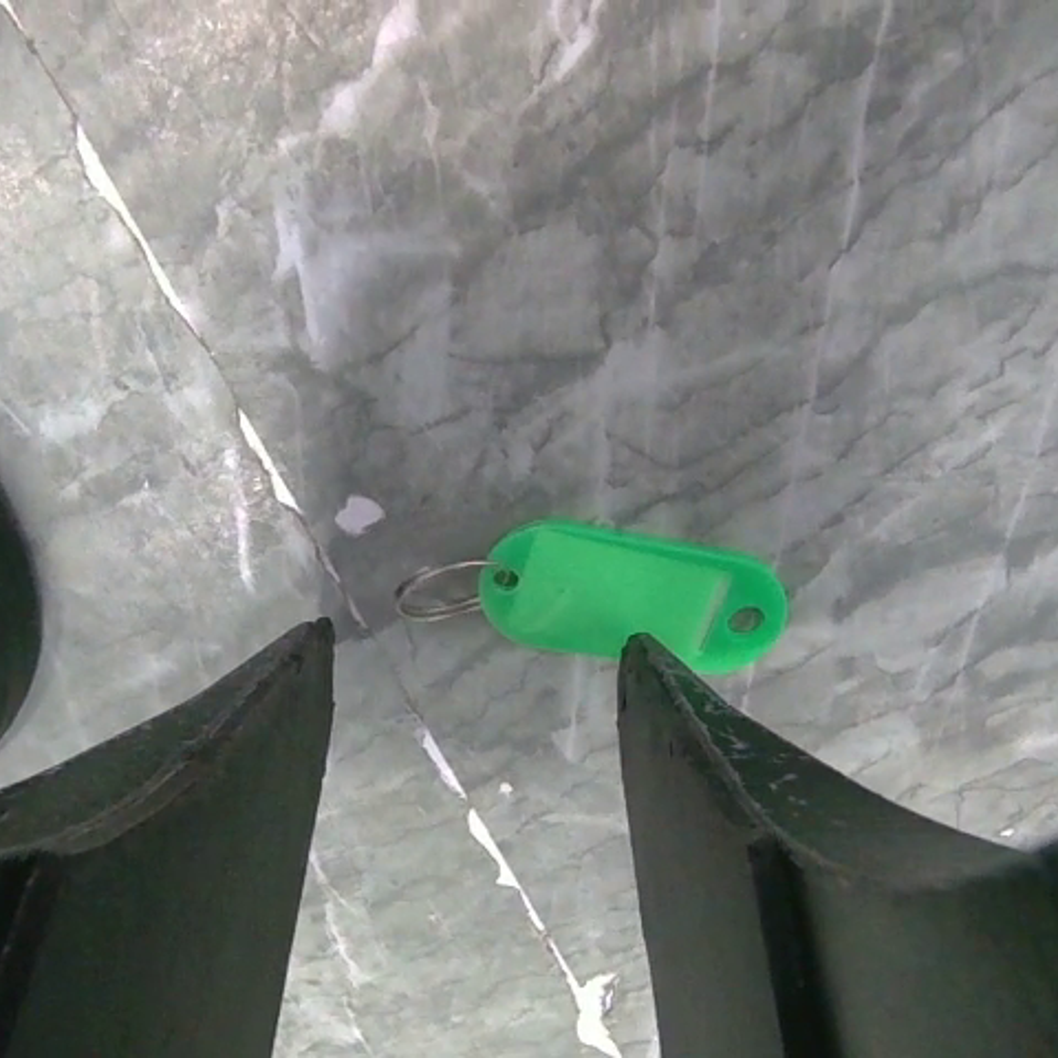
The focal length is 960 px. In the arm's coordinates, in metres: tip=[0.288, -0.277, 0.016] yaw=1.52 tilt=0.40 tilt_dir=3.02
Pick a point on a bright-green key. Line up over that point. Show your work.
Bright-green key: at (583, 585)
Going straight down, the gripper lands at: (475, 625)
Offset right in the picture: about 0.017 m
Offset up in the picture: about 0.010 m
Picture right, in the arm's axes = (cos(yaw), sin(yaw)) = (cos(1.52), sin(1.52)) = (0.051, 0.999)
Picture up, in the arm's axes = (-sin(yaw), cos(yaw)) = (-0.999, 0.051)
Move = offset right * picture right + offset up * picture up = 0.017 * (0.051, 0.999) + 0.010 * (-0.999, 0.051) = (-0.009, 0.017) m
New position = tip + move = (0.288, -0.277) + (-0.009, 0.017) = (0.279, -0.260) m
Length of the move = sqrt((-0.009)^2 + 0.017^2) = 0.019 m
Lined up before moving (within 0.02 m)? 0.019 < 0.02, so yes
